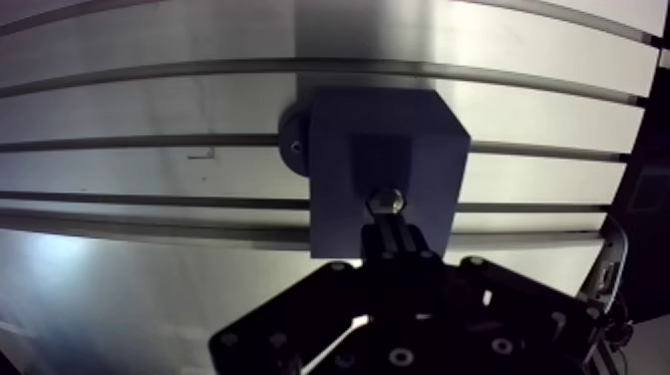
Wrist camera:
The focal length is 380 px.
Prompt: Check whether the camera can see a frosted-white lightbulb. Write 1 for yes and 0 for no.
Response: 0

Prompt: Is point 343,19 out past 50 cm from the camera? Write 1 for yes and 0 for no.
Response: 0

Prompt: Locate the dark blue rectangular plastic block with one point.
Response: 344,130

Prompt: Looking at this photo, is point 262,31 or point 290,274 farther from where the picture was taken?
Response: Point 290,274

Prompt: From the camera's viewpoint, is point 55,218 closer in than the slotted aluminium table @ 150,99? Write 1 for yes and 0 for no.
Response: 0

